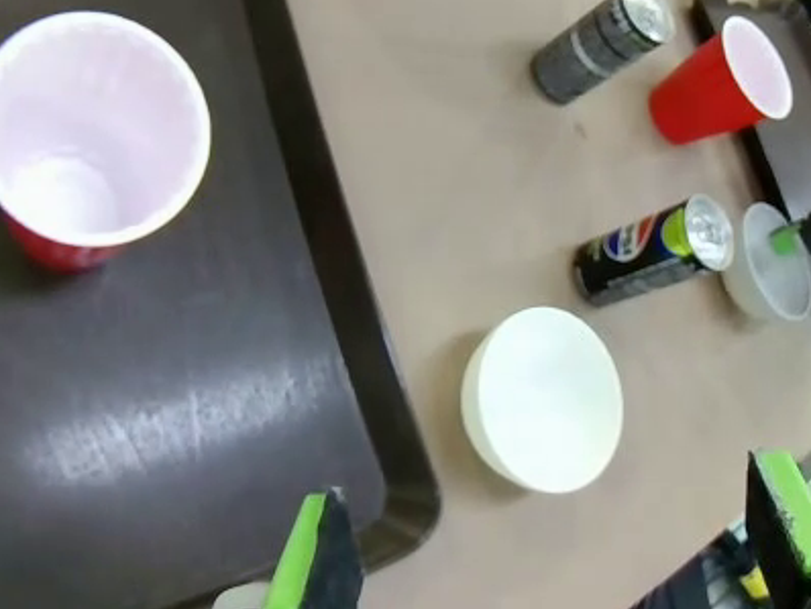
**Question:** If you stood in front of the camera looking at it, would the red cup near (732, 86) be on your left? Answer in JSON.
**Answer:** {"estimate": "yes"}

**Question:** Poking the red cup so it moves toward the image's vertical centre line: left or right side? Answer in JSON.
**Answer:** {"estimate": "right"}

